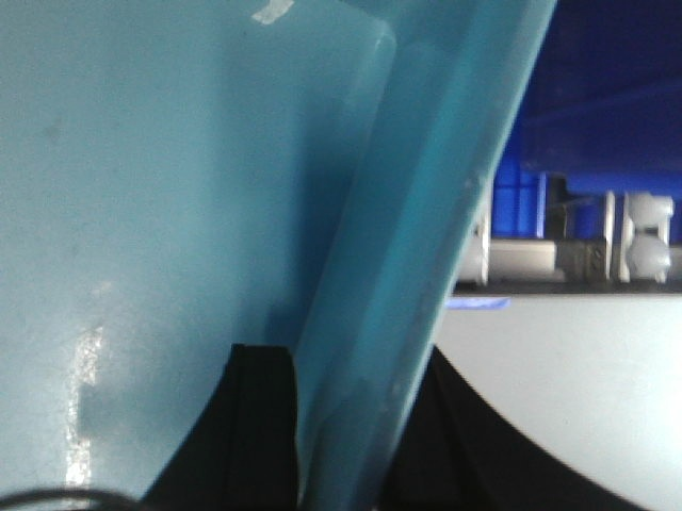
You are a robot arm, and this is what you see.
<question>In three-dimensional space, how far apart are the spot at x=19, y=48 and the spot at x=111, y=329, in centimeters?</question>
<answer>around 8.6 centimeters</answer>
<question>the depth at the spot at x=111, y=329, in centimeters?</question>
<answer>around 16.2 centimeters</answer>
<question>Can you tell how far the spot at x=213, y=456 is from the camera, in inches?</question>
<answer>around 2.9 inches</answer>
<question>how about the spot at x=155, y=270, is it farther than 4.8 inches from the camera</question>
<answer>yes</answer>
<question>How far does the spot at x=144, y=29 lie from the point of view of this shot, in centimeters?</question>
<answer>around 15.5 centimeters</answer>
